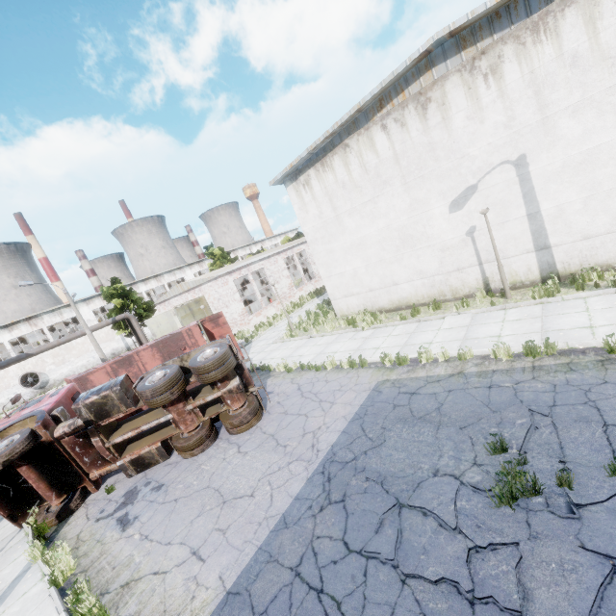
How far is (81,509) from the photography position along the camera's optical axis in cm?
907

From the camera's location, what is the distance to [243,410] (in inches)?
381

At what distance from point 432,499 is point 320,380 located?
616 cm

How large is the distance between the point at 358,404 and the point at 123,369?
11.0 m

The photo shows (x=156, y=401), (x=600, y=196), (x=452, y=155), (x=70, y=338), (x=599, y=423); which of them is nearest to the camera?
(x=599, y=423)

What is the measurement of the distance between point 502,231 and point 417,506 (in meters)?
10.1

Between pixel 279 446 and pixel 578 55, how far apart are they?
13502mm

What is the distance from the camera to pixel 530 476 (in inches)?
170

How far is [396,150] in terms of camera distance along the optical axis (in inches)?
478

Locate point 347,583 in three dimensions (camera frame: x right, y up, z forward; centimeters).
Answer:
(56, -387, 432)

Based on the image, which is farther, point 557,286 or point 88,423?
point 557,286

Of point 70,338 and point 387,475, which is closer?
point 387,475

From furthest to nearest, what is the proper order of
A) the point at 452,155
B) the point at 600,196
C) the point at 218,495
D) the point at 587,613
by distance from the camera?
the point at 452,155 > the point at 600,196 > the point at 218,495 > the point at 587,613

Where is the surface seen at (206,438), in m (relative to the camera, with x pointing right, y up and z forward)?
(-3.12, -4.01, 9.47)

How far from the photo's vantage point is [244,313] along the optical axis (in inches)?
963

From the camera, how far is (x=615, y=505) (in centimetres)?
390

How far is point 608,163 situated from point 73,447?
17.9 metres

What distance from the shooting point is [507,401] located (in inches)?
251

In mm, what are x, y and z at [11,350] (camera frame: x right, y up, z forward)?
(-37267, -5376, 38656)

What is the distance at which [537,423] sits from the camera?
18.2 ft

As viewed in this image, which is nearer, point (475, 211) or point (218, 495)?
point (218, 495)

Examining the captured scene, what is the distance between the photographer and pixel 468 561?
4000 millimetres

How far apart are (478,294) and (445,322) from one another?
2101mm
